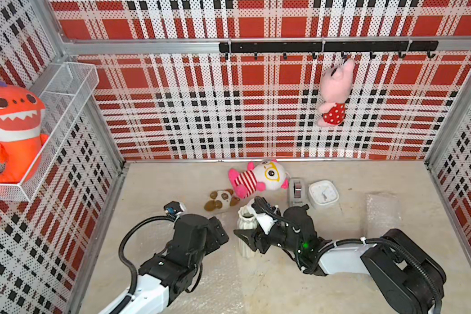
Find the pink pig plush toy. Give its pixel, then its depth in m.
(336, 83), 0.926 m
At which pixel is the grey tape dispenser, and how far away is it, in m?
(298, 186), 1.090 m
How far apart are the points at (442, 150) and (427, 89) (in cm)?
25.8
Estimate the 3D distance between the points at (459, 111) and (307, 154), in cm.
52.4
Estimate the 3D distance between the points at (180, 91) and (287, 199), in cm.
49.1
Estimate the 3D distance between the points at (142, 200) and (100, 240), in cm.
18.4
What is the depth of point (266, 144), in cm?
125.4
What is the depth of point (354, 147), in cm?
126.5
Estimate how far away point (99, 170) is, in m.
1.16
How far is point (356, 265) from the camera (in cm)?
62.8
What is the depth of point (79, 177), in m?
1.03
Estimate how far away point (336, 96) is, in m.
0.95
